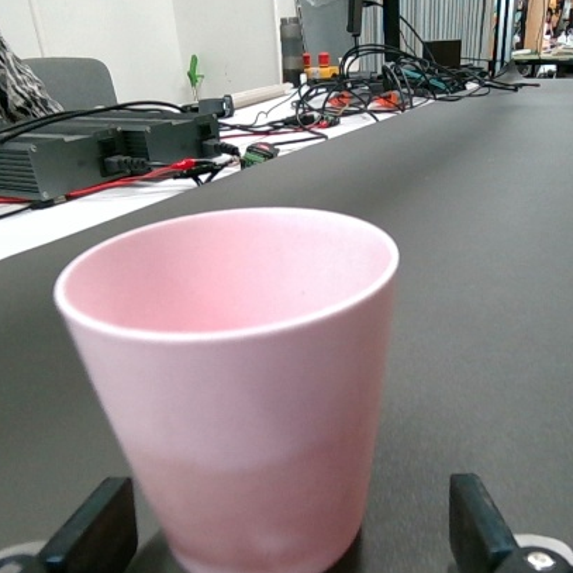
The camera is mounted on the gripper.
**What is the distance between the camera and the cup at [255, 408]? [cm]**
10 cm

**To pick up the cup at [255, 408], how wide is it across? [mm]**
64 mm

